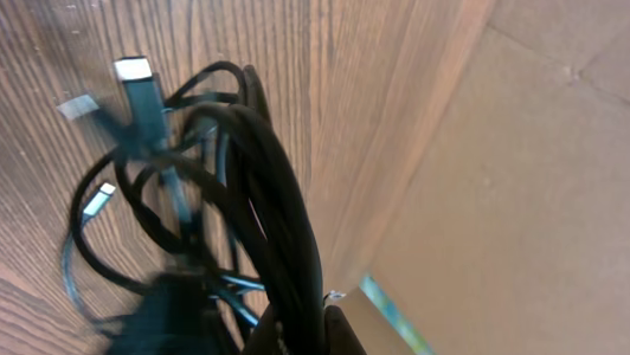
### Pixel (480,110) is how far from the camera? A rough figure will do. Don't use digits.
fifty-three centimetres

### Pixel (353,101) is how far from the camera? A rough figure will do. Don't use digits.
forty centimetres

### Pixel (436,84) is how far from the camera? A rough figure will do. Don't use digits.
fifty centimetres

